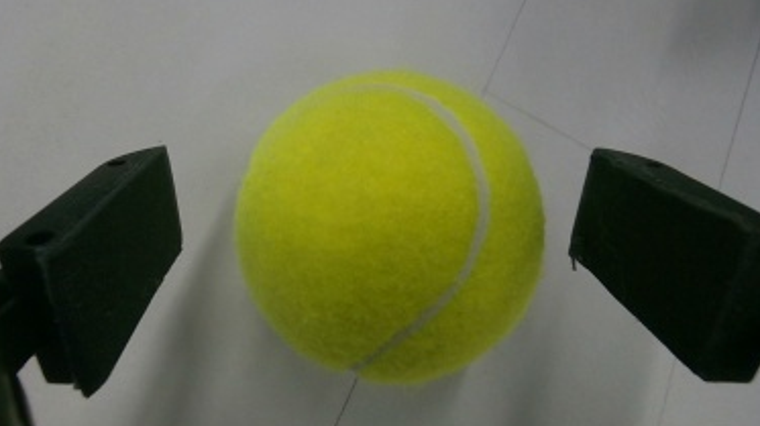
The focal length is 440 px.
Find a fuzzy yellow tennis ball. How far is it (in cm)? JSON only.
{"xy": [390, 227], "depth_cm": 7.0}
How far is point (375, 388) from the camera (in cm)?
12.5
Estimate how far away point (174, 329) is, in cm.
12.1
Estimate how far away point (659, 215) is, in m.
0.07
